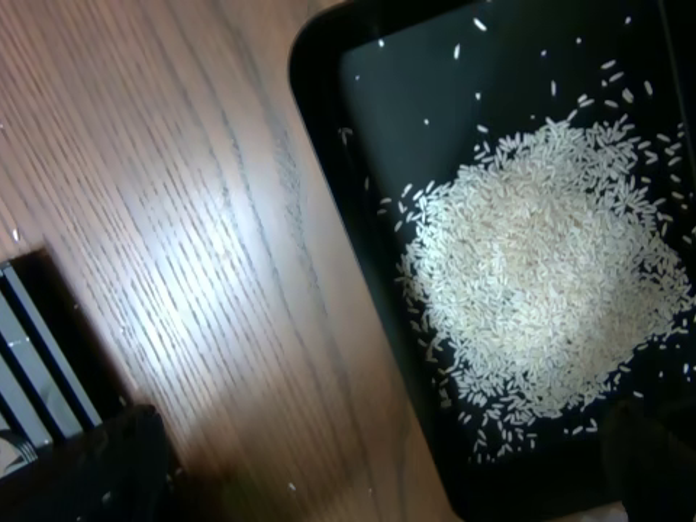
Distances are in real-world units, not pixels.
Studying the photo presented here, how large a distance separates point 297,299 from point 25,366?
155 millimetres

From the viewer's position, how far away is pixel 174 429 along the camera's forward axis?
0.972 ft

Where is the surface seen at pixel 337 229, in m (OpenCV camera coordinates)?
(-0.005, -0.017, 0.255)

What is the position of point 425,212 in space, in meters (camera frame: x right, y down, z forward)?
(0.041, -0.025, 0.244)

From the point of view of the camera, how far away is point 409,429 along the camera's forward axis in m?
0.282

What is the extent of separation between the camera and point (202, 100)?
24.4cm

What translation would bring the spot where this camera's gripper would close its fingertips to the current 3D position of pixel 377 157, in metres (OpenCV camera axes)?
(0.010, -0.087, 0.145)

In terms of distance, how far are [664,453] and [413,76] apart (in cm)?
20.0

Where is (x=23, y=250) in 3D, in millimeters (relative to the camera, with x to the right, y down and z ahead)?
(-180, -6, 274)

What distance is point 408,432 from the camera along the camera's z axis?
0.927 feet

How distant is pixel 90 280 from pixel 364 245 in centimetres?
15.8

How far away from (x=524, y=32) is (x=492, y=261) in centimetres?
11.3

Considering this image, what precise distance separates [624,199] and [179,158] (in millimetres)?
233

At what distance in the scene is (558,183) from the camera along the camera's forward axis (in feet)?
0.768

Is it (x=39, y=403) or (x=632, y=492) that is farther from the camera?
(x=39, y=403)

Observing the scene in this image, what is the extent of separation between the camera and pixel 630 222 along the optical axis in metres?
0.236

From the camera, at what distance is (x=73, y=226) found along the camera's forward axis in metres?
0.268

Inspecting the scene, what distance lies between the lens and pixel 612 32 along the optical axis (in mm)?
215

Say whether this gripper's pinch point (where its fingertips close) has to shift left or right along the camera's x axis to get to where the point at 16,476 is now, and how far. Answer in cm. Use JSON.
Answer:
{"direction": "left", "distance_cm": 5.3}

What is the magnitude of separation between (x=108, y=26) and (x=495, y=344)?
25.9cm

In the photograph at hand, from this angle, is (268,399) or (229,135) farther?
(268,399)

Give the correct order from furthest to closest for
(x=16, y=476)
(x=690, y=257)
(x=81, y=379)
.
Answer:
(x=81, y=379), (x=690, y=257), (x=16, y=476)

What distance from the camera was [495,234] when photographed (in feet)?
0.798

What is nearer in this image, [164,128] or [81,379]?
[164,128]

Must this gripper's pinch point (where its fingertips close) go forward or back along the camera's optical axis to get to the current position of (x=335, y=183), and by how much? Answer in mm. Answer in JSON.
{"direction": "forward", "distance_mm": 140}

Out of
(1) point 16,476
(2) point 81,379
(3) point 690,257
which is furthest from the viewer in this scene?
(2) point 81,379

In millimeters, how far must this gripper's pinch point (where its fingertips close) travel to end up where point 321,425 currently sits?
204
